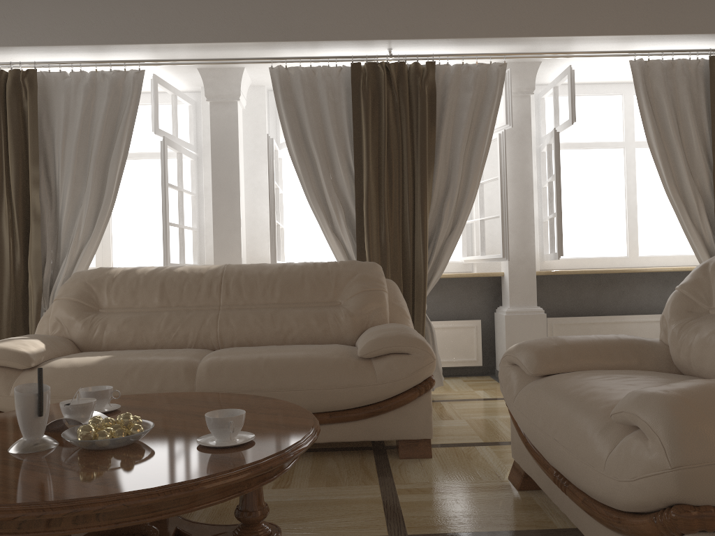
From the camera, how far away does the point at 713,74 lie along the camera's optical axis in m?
4.09

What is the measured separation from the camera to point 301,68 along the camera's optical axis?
4.08m

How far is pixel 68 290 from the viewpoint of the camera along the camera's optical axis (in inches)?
130

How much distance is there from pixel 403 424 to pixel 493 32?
259 centimetres

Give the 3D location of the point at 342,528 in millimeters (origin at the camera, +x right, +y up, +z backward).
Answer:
(-48, -841, -1998)

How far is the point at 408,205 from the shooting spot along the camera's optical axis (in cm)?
403

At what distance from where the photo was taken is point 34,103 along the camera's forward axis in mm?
3974

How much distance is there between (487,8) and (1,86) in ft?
10.3

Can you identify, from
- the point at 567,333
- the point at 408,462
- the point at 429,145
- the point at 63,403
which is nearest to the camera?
the point at 63,403

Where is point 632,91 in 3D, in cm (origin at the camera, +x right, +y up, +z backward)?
(222, 142, -499)

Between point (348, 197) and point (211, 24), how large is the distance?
4.53 ft

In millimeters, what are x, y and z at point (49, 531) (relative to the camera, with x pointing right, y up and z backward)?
(-623, -533, -1251)

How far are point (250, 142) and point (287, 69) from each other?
0.86m

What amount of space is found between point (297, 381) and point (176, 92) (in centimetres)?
280

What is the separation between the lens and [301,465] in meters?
2.67

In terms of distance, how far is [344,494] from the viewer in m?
2.31

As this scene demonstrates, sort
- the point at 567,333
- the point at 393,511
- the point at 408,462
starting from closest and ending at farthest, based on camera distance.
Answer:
the point at 393,511
the point at 408,462
the point at 567,333

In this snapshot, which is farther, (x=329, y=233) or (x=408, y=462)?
(x=329, y=233)

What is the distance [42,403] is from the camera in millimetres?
1586

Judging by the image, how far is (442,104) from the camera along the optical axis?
411 centimetres

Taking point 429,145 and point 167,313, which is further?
point 429,145

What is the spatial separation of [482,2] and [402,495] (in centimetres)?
310

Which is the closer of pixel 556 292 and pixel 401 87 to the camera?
pixel 401 87
